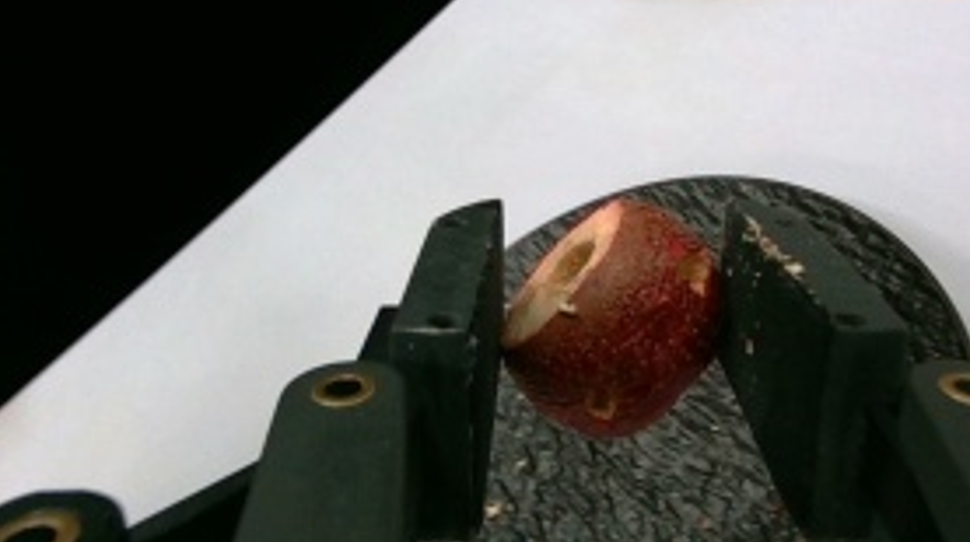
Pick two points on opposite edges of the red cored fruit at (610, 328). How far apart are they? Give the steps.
Real span ≈ 2.9 cm
Endpoints: (534, 404), (700, 239)
Apparent span = √((700 − 534)² + (404 − 239)²) = 234 px
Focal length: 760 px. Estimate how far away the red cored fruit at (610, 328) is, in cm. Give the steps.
Distance = focal length × real span ÷ apparent span = 760 × 2.9 ÷ 234 = 9.4 cm
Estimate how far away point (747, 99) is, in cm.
36.3
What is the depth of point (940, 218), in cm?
26.7
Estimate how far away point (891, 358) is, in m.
0.069
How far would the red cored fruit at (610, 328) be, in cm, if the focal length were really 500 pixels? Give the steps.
Distance = focal length × real span ÷ apparent span = 500 × 2.9 ÷ 234 = 6.2 cm
